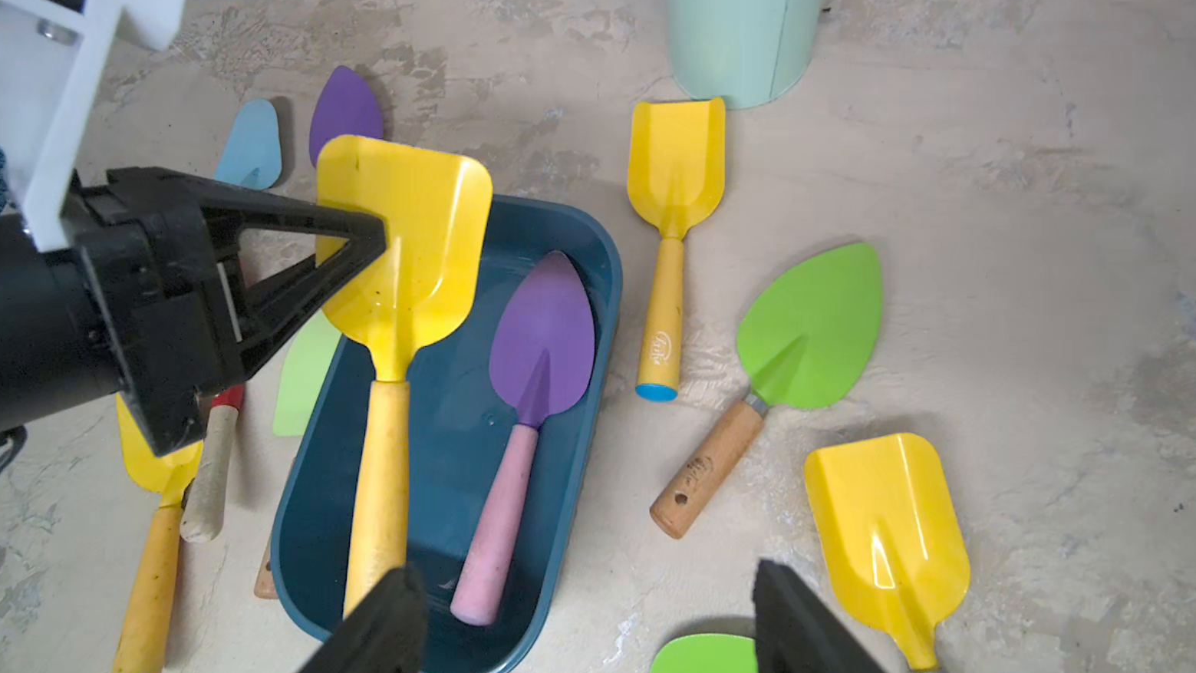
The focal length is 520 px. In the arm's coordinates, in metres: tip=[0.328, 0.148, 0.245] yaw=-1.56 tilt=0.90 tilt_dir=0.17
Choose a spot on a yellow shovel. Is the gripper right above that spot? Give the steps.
Yellow shovel: pixel (400, 307)
Spot straight below the gripper: (661, 570)
Gap right in the picture ≈ -0.103 m
Gap up in the picture ≈ 0.102 m
Picture right, in the arm's axes = (cos(yaw), sin(yaw)) = (cos(-1.56), sin(-1.56)) = (0.011, -1.000)
Picture up, in the arm's axes = (-sin(yaw), cos(yaw)) = (1.000, 0.011)
Move = gap right × picture right + gap up × picture up = -0.103 × (0.011, -1.000) + 0.102 × (1.000, 0.011) = (0.101, 0.104) m
New position = tip + move = (0.328, 0.148) + (0.101, 0.104) = (0.429, 0.252) m
Distance to move = √(0.101² + 0.104²) = 0.145 m
Lined up (within 0.02 m)? 0.145 ≥ 0.02, so no
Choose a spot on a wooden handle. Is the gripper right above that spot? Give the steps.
Wooden handle: pixel (696, 480)
Spot straight below the gripper: (661, 570)
Gap right in the picture ≈ 0.023 m
Gap up in the picture ≈ 0.044 m
Picture right, in the arm's axes = (cos(yaw), sin(yaw)) = (cos(-1.56), sin(-1.56)) = (0.011, -1.000)
Picture up, in the arm's axes = (-sin(yaw), cos(yaw)) = (1.000, 0.011)
Move = gap right × picture right + gap up × picture up = 0.023 × (0.011, -1.000) + 0.044 × (1.000, 0.011) = (0.044, -0.023) m
New position = tip + move = (0.328, 0.148) + (0.044, -0.023) = (0.372, 0.125) m
Distance to move = √(0.044² + (-0.023)²) = 0.050 m
Lined up (within 0.02 m)? 0.050 ≥ 0.02, so no
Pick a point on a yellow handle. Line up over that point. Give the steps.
Yellow handle: pixel (380, 515)
Spot straight below the gripper: (661, 570)
Gap right in the picture ≈ -0.108 m
Gap up in the picture ≈ 0.021 m
Picture right, in the arm's axes = (cos(yaw), sin(yaw)) = (cos(-1.56), sin(-1.56)) = (0.011, -1.000)
Picture up, in the arm's axes = (-sin(yaw), cos(yaw)) = (1.000, 0.011)
Move = gap right × picture right + gap up × picture up = -0.108 × (0.011, -1.000) + 0.021 × (1.000, 0.011) = (0.020, 0.108) m
New position = tip + move = (0.328, 0.148) + (0.020, 0.108) = (0.348, 0.256) m
Distance to move = √(0.020² + 0.108²) = 0.110 m
Lined up to begin with (within 0.02 m)? 0.110 ≥ 0.02, so no
